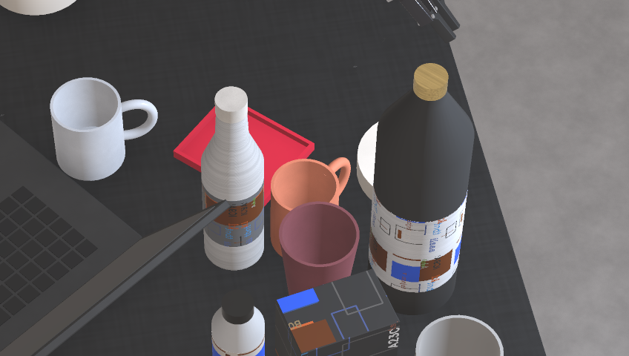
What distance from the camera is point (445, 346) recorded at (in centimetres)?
193.0

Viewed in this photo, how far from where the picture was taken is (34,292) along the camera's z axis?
2.020m

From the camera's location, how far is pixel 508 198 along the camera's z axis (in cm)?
329.1

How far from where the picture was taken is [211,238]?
2027 mm

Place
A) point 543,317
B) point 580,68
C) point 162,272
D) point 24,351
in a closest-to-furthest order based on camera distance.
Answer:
point 24,351 < point 162,272 < point 543,317 < point 580,68

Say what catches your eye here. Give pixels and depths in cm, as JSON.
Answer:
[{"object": "bottle", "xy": [420, 193], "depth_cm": 187.0}]

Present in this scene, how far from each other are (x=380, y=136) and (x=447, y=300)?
24.7 cm

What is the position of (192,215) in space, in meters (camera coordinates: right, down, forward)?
(-0.114, 0.035, 1.939)

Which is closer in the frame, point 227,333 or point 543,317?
point 227,333

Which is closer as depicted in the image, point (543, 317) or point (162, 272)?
point (162, 272)

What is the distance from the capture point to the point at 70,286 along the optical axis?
6.647 feet

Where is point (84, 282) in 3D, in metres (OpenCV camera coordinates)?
(-0.225, 0.103, 2.029)

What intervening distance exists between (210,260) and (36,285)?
0.569 ft

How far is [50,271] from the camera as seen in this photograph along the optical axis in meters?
2.036

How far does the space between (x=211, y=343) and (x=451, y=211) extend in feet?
0.909

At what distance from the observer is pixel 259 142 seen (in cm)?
215.1

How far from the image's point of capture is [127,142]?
215.1cm

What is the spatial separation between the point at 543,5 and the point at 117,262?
5.566 ft
